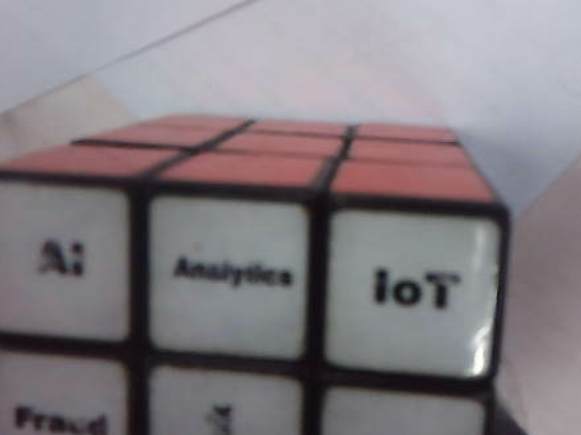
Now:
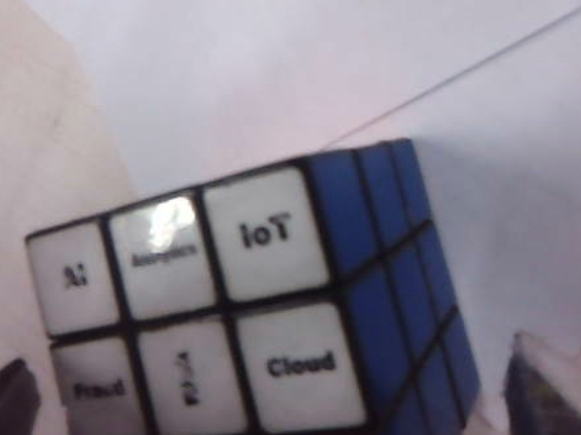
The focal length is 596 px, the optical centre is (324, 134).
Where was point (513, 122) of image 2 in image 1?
[426, 7]
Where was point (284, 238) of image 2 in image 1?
moved
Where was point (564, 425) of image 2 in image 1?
on the gripper
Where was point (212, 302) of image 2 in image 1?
moved
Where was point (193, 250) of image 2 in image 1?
moved
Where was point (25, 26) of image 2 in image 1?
out of view
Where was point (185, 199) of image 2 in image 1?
moved
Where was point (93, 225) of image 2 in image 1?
moved
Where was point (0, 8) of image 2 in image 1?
out of view
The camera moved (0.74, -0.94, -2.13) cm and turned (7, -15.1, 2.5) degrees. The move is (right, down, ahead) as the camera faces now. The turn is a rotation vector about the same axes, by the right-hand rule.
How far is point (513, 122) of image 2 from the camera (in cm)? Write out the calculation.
Match in image 1: (426, 7)
Lens distortion: small
Without the rotation = (426, 7) rotated by (-7, 15.1, -2.5) degrees = (591, 66)
Shift in x = 591 − 513 = 78 px
Pixels from centre = 591 − 324 = 267 px
Depth = (focal length × move right − pixels from centre × move ahead) / shift = (596 × 0.74 − 267 × (-2.13)) / 78 = (441.04 − (-568.71)) / 78 = 1009.75 / 78 = 12.9 cm
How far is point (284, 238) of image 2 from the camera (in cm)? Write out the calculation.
Match in image 1: it moved, so can't triangulate
Depth by eye ≈ 8.4 cm
